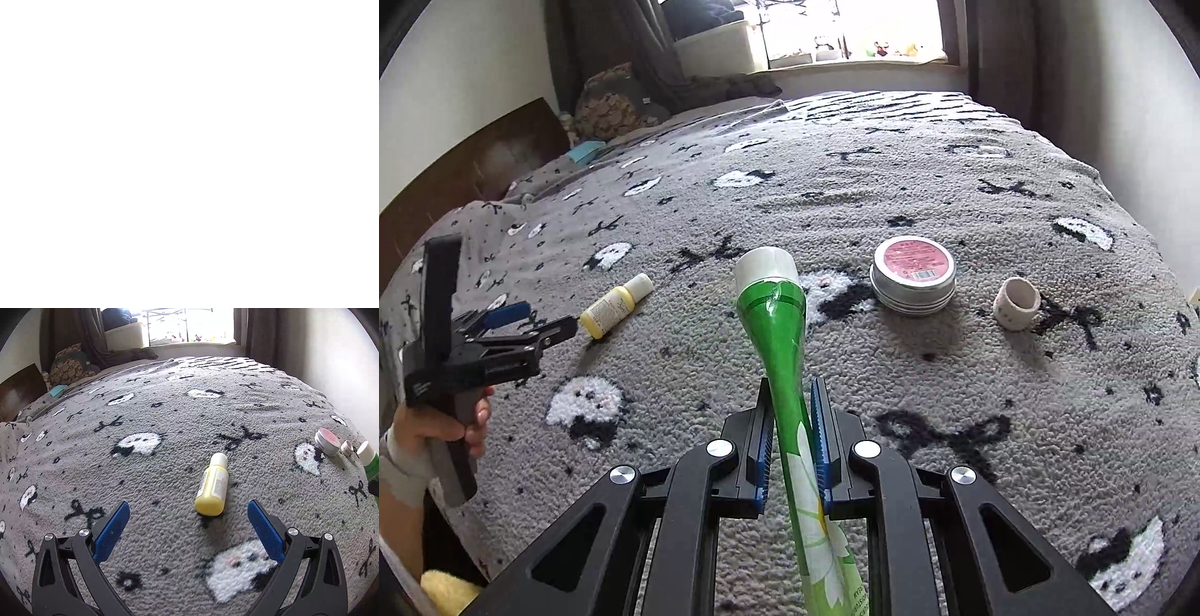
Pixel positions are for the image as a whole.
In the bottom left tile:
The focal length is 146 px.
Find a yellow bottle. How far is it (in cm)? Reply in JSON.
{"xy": [211, 486], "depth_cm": 14.7}
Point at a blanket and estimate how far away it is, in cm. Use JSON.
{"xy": [165, 421], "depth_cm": 28.2}
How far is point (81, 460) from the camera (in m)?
0.228
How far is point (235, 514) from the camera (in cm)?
15.1
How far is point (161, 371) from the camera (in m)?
0.568
